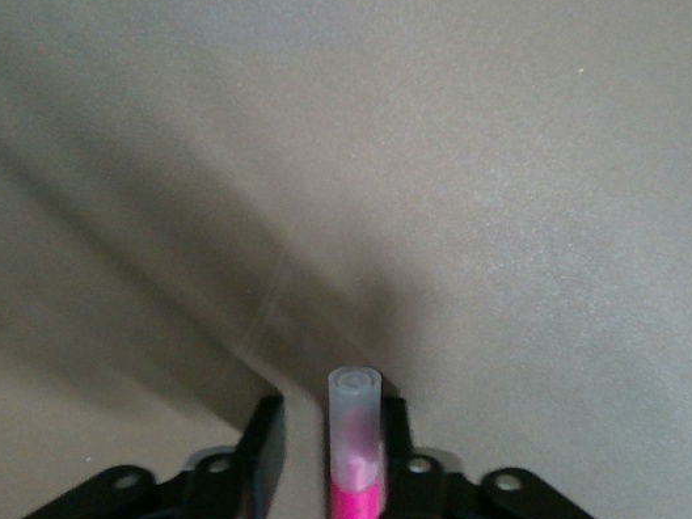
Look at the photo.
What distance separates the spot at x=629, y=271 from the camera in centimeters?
The camera is 13.9 centimetres from the spot at x=629, y=271.
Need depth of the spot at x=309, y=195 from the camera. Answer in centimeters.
Somewhere near 13.2 centimetres.
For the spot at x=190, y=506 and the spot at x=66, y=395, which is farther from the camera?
the spot at x=66, y=395
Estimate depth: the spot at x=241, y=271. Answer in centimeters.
Roughly 13.8 centimetres from the viewpoint.
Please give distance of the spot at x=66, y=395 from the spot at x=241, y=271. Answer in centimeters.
I get 6.5 centimetres.
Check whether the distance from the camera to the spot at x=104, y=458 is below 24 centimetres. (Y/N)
Y
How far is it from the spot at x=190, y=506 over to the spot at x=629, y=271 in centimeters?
Straight line: 12.5 centimetres.
